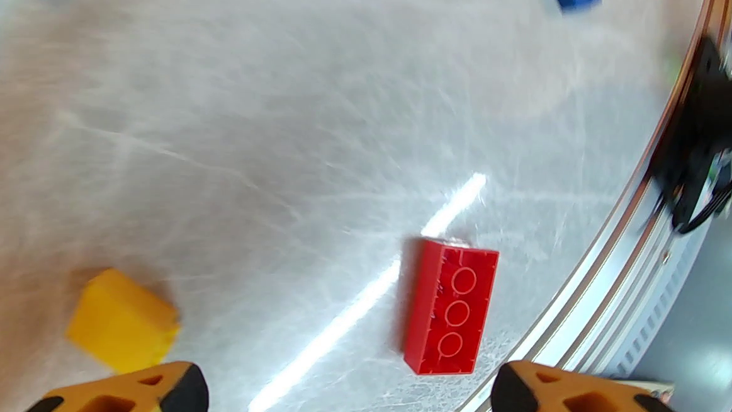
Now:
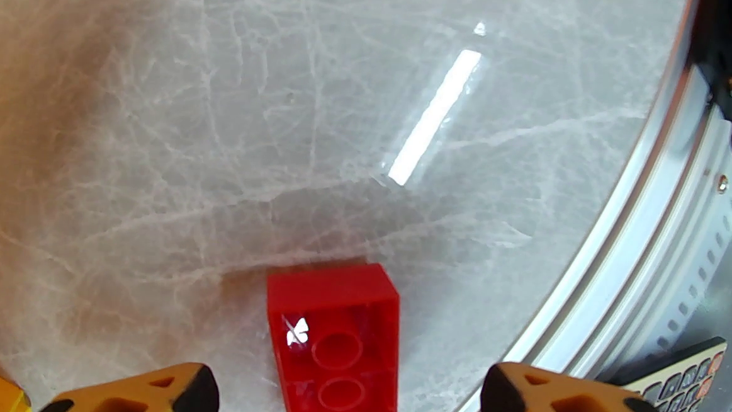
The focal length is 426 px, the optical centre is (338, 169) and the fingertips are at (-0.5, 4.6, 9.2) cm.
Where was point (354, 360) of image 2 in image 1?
[470, 289]
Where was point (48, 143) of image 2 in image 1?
[311, 131]
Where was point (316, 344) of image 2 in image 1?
[455, 274]
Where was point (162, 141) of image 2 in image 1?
[387, 153]
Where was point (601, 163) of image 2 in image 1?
[588, 224]
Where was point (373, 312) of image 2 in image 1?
[486, 259]
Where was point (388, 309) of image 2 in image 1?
[493, 259]
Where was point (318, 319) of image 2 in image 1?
[459, 258]
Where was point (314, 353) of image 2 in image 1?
[452, 280]
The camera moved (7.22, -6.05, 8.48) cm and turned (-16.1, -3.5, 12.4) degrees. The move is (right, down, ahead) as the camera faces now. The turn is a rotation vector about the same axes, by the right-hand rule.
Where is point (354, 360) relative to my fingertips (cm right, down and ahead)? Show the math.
Same point in image 1: (470, 289)
Lens distortion: small
Without the rotation = (470, 289) rotated by (16.1, 3.5, -12.4) degrees = (505, 135)
Disparity in y = 135 - 360 = -225 px
Pixels from centre = 135 - 169 = -34 px
Depth = (focal length · move down - pixels from centre · move ahead) / disparity = (426 · (-6.05) - (-34) · 8.48) / (-225) = (-2577.3 - (-288.32)) / (-225) = -2288.98 / (-225) = 10.2 cm
Right of the camera ≈ 0.4 cm
Down from the camera ≈ 5.0 cm
From the fingertips = (right, down, depth) - fingertips = (0.4, 5.0, 10.2) - (-0.5, 4.6, 9.2) = (0.9, 0.4, 1.0) cm
Between the fingers? maybe
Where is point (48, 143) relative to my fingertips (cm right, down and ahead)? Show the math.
Same point in image 1: (311, 131)
Lens distortion: too large to triangulate
Estimated depth ≈ 9.7 cm
Right of the camera ≈ -8.2 cm
Down from the camera ≈ -0.7 cm
From the fingertips = (right, down, depth) - fingertips = (-8.2, -0.7, 9.7) - (-0.5, 4.6, 9.2) = (-7.7, -5.3, 0.5) cm
Between the fingers? no
